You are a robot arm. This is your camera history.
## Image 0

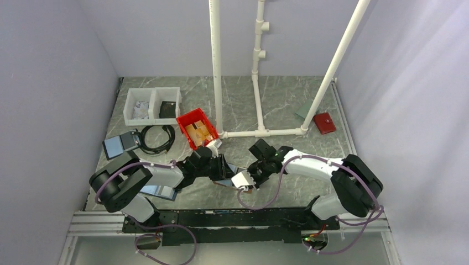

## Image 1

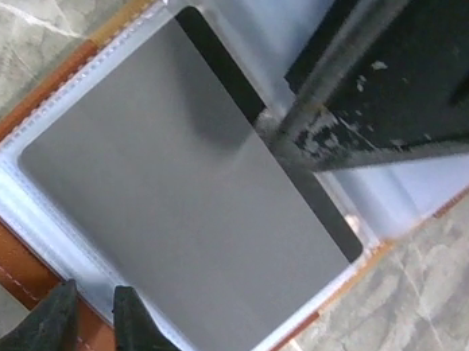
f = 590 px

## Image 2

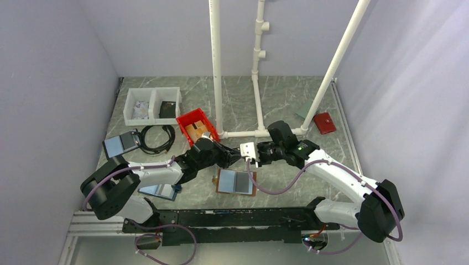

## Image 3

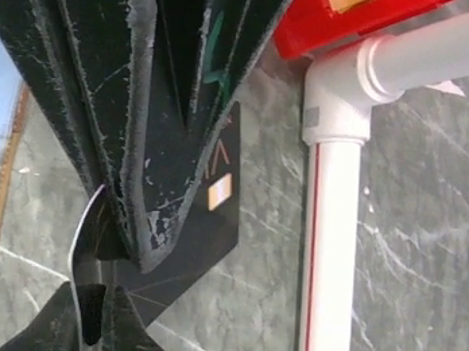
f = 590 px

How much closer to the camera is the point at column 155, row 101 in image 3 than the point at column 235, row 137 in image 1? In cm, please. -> 2.5
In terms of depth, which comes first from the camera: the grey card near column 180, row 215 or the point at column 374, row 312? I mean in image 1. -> grey card near column 180, row 215
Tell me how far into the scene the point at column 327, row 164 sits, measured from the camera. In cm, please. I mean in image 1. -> 13.2
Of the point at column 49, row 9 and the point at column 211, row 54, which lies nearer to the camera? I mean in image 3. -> point at column 49, row 9
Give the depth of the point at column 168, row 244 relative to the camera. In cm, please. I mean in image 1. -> 15.4
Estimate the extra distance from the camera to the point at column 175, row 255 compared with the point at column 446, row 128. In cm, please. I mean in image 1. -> 3.9
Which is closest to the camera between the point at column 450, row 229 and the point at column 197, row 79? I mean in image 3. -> point at column 197, row 79
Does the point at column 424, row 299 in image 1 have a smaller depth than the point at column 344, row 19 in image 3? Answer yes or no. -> yes
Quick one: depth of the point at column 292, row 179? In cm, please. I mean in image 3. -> 33.2
